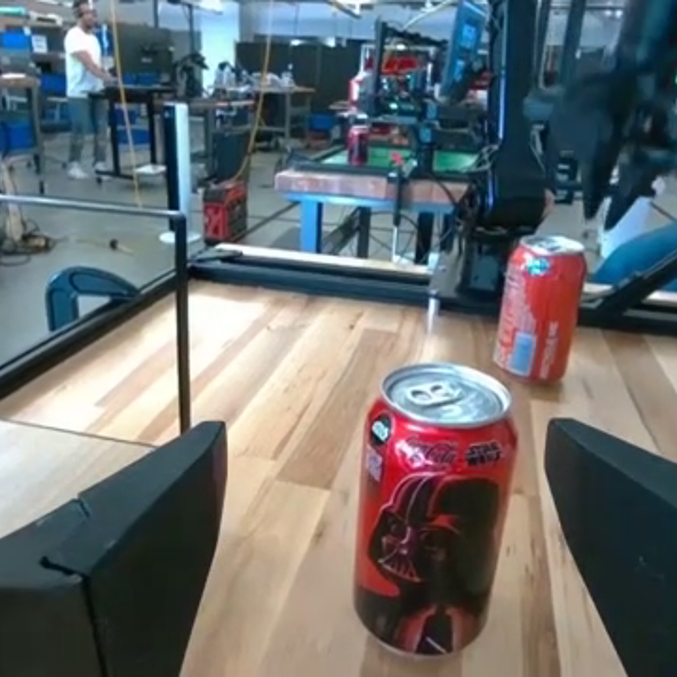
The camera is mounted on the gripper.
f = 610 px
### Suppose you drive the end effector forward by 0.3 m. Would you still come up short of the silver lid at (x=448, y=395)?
No

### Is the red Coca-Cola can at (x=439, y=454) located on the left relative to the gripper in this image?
No

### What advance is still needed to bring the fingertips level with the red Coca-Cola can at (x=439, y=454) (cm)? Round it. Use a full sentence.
Measured along the approach axis, the fingertips are short of the red Coca-Cola can at (x=439, y=454) by 11 cm.

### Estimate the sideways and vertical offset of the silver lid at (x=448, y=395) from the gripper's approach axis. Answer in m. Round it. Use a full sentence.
To center the silver lid at (x=448, y=395) on the tool axis, the gripper moves 0.04 m to the right and 0.05 m down.

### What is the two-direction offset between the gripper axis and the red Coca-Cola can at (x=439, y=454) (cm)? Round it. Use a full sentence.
The alignment correction needed for the red Coca-Cola can at (x=439, y=454) in the tool frame is 3 cm to the right and 6 cm down.

